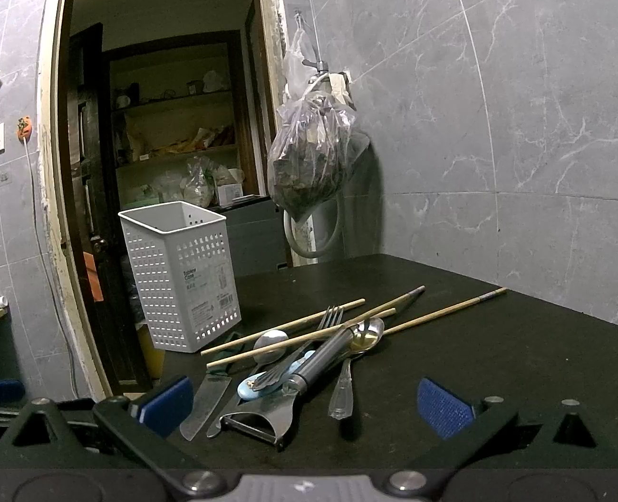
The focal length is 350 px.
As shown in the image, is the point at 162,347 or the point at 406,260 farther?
the point at 406,260

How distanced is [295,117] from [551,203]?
54.2 centimetres

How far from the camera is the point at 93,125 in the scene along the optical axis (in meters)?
1.450

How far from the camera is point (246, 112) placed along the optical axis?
6.803 ft

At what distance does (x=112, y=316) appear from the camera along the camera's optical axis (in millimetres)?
1527

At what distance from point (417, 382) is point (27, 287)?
1051 millimetres

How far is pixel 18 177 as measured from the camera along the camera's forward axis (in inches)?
29.58

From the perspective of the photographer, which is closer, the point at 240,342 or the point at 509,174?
the point at 240,342

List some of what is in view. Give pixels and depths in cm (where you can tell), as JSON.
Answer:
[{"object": "black table", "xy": [514, 338], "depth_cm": 30.9}, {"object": "fork", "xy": [300, 348]}, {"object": "white perforated utensil holder", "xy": [181, 279], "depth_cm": 36.4}, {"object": "plastic bag", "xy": [312, 163], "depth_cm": 71.5}, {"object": "peeler", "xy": [295, 391], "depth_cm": 25.2}, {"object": "knife", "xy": [205, 398], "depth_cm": 26.9}]

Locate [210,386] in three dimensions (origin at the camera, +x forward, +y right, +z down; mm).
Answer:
(287, -87, 118)

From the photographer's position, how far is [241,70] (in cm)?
202.6

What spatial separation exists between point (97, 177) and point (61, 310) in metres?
0.902

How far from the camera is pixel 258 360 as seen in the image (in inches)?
13.06

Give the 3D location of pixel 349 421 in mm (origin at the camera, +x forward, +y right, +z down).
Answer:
(225, 29, 118)

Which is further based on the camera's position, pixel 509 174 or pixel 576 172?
pixel 509 174

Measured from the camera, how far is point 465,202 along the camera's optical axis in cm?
53.6

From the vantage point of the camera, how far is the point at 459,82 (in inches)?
19.03

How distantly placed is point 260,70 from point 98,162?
1014 millimetres
